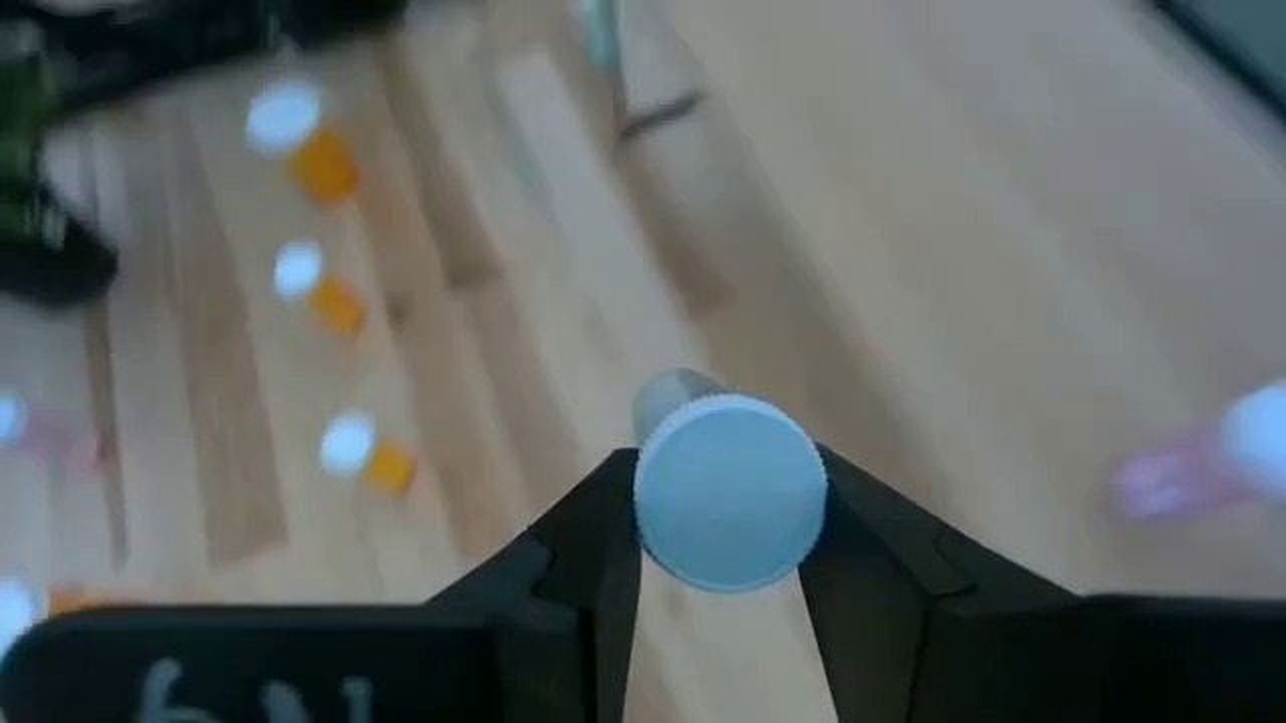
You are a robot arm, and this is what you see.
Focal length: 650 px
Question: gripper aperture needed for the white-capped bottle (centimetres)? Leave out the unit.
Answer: 2.6

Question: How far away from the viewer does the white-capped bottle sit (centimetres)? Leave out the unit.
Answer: 8.6

